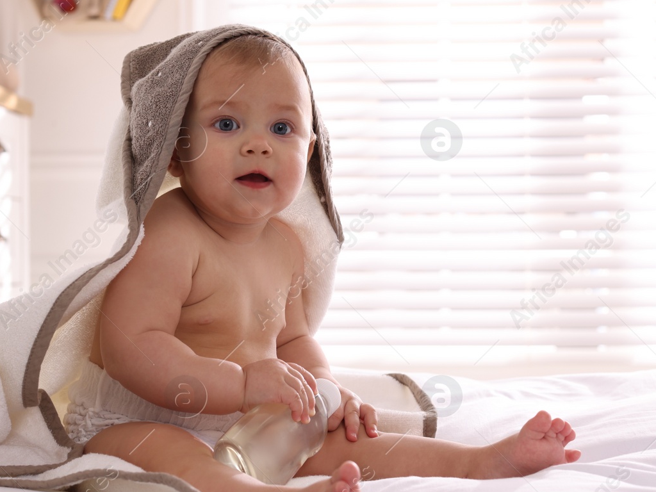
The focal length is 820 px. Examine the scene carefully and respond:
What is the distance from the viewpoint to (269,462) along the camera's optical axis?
76 centimetres

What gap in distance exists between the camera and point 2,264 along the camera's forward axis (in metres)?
2.29

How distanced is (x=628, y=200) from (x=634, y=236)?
116 millimetres

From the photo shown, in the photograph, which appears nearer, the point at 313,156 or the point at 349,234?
the point at 313,156

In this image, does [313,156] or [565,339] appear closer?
[313,156]

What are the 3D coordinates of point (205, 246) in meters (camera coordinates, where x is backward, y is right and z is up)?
(-0.97, -0.14, 0.00)

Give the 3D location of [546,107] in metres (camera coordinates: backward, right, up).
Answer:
(-2.63, 0.70, 0.44)

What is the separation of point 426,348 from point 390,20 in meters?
1.06

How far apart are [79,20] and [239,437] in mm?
2129

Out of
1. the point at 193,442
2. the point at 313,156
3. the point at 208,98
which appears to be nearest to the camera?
the point at 193,442

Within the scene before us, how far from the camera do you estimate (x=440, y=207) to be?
103 inches

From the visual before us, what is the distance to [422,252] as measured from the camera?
8.61ft

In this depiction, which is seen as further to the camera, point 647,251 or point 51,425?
point 647,251

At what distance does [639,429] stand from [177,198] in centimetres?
59

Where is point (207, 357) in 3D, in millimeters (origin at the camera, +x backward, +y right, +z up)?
(-883, -131, -122)

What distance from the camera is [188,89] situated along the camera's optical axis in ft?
3.10

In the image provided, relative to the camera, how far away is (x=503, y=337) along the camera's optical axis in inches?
102

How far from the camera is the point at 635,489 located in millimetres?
620

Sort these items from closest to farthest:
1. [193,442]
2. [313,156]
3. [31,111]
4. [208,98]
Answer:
[193,442] → [208,98] → [313,156] → [31,111]

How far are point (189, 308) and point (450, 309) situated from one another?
1754 mm

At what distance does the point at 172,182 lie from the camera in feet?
3.67

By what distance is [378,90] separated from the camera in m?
2.65

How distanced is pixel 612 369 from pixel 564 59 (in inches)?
39.2
